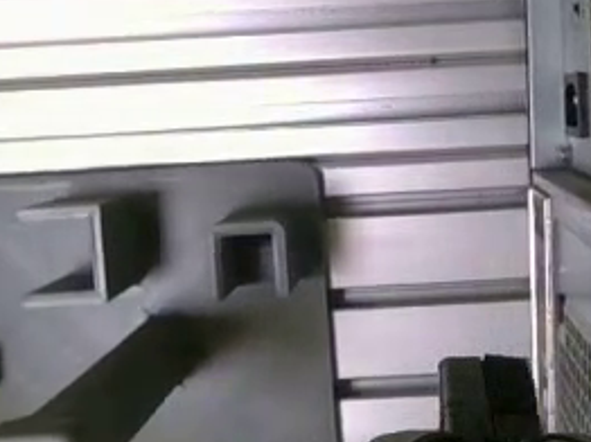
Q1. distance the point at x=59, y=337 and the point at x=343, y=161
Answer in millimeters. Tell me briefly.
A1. Best guess: 140 millimeters.

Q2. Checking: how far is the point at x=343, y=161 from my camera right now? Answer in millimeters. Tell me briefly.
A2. About 376 millimeters from the camera.

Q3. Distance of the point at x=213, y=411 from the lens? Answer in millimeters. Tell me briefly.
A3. Roughly 393 millimeters from the viewpoint.

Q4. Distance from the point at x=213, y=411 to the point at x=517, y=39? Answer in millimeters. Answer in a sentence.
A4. My estimate is 203 millimeters.

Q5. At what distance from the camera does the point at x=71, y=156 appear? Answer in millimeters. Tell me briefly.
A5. Roughly 391 millimeters from the viewpoint.

